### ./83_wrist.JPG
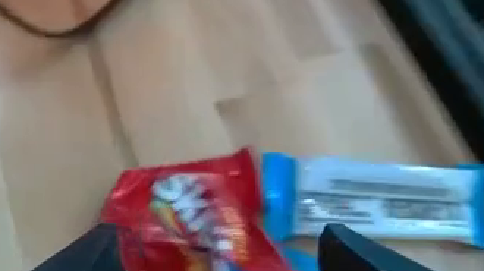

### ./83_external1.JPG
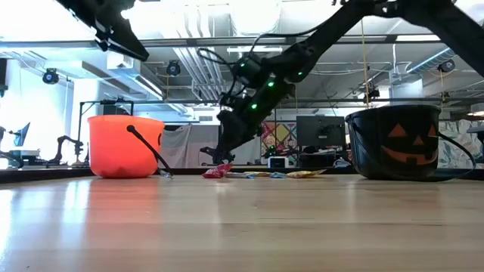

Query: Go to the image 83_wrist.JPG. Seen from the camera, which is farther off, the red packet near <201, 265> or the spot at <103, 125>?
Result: the spot at <103, 125>
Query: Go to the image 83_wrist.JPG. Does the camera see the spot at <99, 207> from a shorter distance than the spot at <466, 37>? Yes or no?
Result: yes
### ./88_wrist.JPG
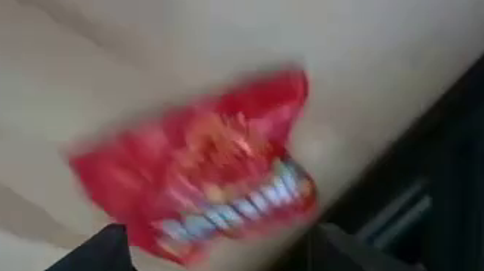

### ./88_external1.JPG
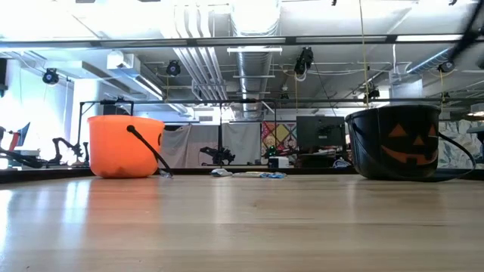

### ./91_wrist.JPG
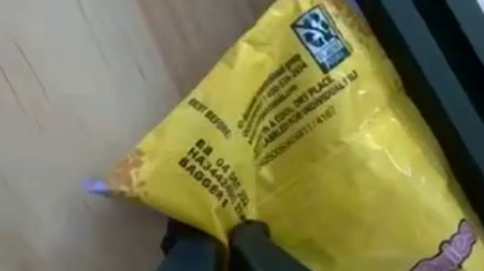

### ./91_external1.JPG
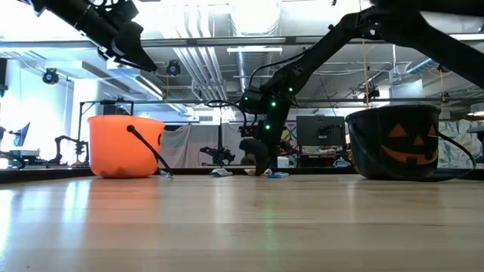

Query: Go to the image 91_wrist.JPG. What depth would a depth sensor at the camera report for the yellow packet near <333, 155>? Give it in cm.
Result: 10.0 centimetres
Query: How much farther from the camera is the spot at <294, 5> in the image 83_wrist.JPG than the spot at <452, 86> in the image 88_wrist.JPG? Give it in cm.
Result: 3.8 centimetres
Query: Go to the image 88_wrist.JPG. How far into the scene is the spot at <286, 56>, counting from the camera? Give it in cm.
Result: 16.4 centimetres
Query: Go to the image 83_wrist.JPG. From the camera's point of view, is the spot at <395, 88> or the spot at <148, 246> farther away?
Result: the spot at <395, 88>
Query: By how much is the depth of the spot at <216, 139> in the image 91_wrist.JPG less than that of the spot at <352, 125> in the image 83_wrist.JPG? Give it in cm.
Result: 11.4 centimetres
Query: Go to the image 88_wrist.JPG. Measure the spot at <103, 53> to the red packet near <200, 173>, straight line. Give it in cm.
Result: 5.6 centimetres
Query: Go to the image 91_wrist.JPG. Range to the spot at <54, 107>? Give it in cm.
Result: 9.7 centimetres
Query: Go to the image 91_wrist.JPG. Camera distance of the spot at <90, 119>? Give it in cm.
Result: 9.9 centimetres
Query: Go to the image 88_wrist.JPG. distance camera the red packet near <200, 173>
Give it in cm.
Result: 17.3 centimetres
